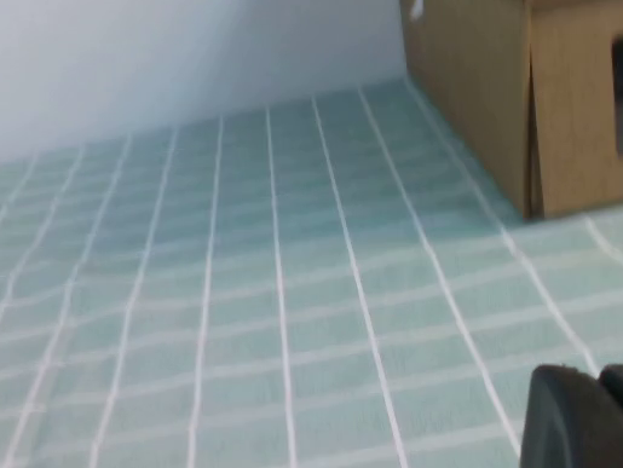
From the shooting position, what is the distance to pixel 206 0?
2.277ft

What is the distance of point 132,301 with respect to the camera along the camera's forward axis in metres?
0.464

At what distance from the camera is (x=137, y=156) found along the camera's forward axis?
26.61 inches

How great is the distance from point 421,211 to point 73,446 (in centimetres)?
26.2

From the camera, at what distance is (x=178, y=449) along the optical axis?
0.345m

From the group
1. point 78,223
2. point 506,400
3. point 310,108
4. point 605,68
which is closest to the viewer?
point 506,400

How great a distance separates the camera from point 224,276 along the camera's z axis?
0.469m

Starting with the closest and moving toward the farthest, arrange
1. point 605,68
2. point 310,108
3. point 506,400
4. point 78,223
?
point 506,400
point 605,68
point 78,223
point 310,108

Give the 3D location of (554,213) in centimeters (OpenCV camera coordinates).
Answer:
(14.7, -1.2, 45.0)

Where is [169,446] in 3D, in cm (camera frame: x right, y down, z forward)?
(-6.7, 10.1, 34.7)

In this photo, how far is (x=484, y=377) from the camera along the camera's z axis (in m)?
0.347

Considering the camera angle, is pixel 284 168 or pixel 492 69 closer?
pixel 492 69

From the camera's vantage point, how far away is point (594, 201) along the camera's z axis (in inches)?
17.62

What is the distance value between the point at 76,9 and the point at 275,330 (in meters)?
0.424

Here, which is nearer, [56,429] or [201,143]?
[56,429]

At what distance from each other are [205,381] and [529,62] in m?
0.245

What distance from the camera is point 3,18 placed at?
2.237 feet

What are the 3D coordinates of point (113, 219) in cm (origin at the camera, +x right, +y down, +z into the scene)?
(-15.4, -1.1, 57.1)

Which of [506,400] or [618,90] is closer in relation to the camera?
[506,400]

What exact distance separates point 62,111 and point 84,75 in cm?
4.3

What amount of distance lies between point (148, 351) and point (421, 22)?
1.226 feet

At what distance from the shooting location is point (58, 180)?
2.165ft

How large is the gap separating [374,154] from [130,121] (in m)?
0.275
